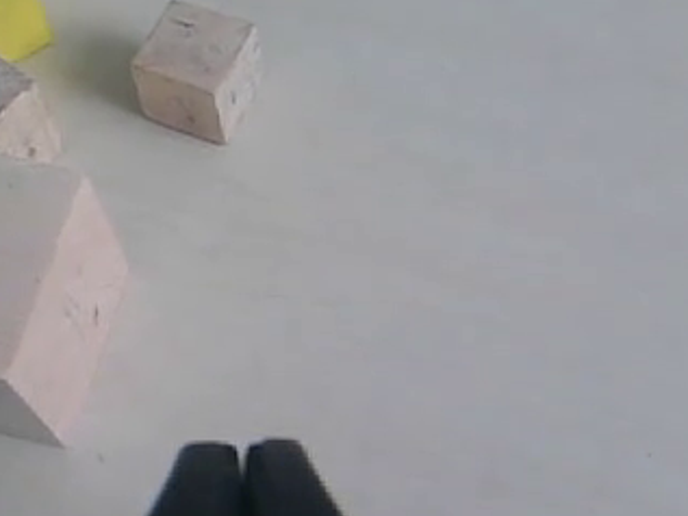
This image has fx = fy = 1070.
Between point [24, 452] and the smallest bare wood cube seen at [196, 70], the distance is 16.6 cm.
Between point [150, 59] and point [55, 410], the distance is 14.9 cm.
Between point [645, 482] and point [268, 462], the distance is 31.4 cm.
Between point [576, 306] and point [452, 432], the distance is 7.0 cm.
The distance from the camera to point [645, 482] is 39.4 cm.
